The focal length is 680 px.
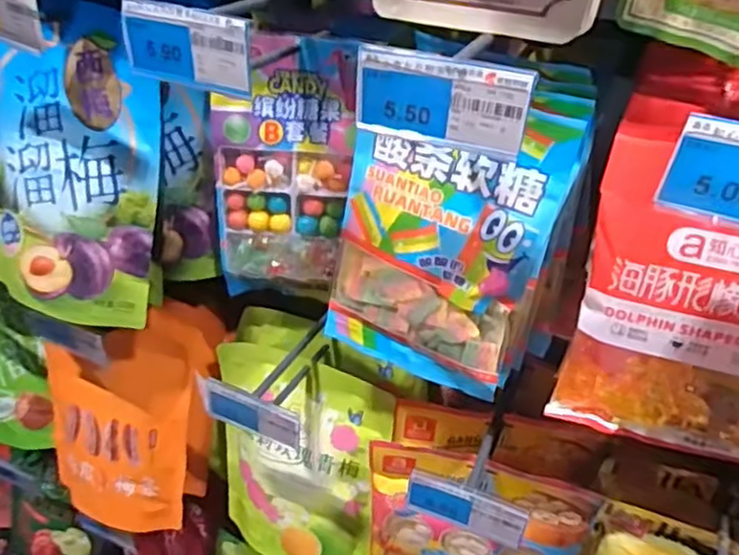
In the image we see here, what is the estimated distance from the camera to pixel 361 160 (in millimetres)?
449

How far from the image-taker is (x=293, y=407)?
2.100ft

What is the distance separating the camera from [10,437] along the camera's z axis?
78.5 centimetres

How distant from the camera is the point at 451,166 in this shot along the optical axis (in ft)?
1.38

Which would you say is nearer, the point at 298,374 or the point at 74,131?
the point at 74,131

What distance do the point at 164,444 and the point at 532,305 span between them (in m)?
0.40

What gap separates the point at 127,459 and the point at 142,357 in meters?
0.11

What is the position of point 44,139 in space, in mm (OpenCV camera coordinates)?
(-253, -108, 516)

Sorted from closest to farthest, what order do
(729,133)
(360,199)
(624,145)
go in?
1. (729,133)
2. (624,145)
3. (360,199)

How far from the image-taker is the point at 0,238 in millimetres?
556

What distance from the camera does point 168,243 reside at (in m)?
0.60

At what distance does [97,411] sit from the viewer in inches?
25.93

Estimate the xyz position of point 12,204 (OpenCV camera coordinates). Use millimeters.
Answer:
(-293, -60, 539)

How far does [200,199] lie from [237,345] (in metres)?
0.15

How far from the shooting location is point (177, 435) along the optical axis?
0.66 meters

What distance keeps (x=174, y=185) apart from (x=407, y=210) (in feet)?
0.76

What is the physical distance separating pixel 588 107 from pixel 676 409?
0.18 metres

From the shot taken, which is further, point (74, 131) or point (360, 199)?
point (74, 131)

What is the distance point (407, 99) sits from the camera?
336 mm

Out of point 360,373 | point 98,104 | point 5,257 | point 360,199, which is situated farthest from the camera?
point 360,373

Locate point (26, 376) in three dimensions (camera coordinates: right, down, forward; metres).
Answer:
(-0.402, 0.115, 0.758)

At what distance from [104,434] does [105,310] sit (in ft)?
0.61
